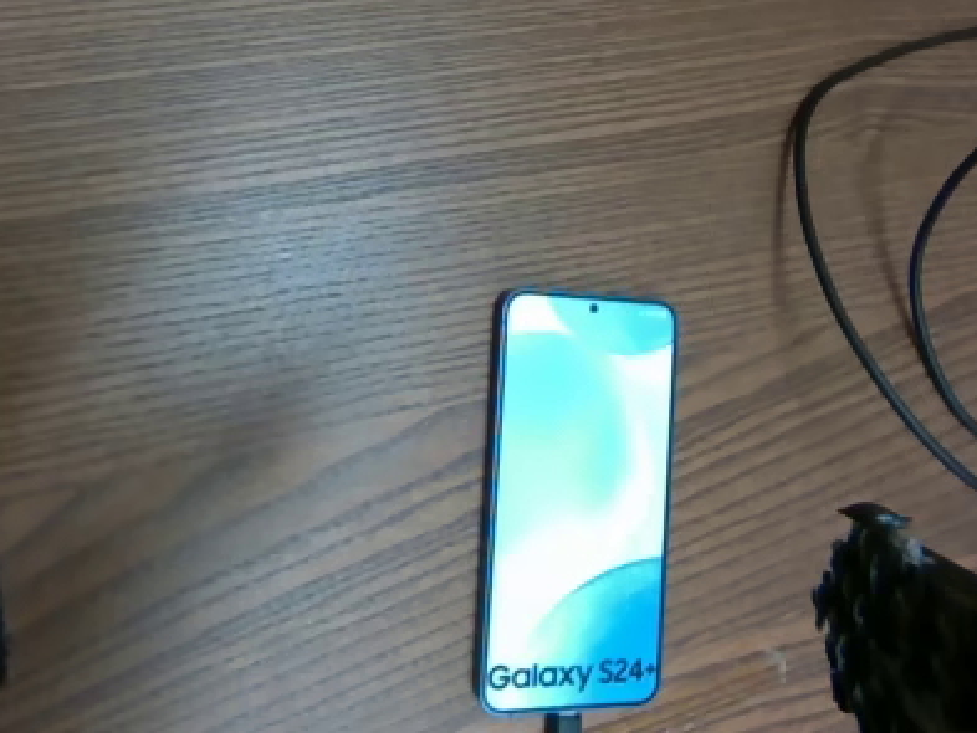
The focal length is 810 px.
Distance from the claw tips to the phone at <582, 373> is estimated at 0.226 meters.
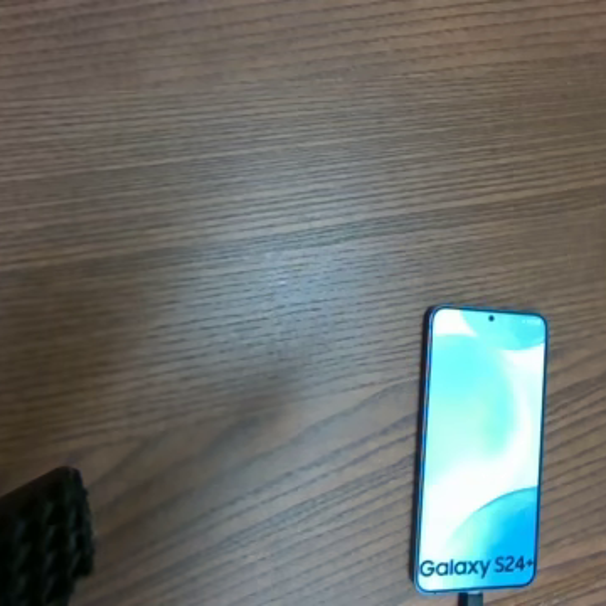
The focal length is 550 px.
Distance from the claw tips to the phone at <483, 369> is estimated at 0.226 meters.
